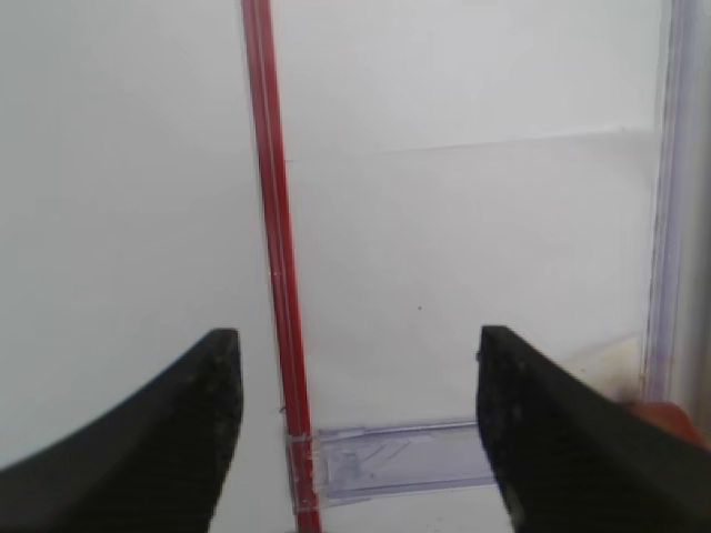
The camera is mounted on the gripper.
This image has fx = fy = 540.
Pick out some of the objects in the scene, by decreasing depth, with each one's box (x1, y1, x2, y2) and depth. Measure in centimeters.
clear plastic strip: [311, 421, 494, 506]; 26.0 cm
clear plastic strip: [644, 0, 698, 401]; 23.9 cm
red strip: [242, 0, 321, 533]; 20.6 cm

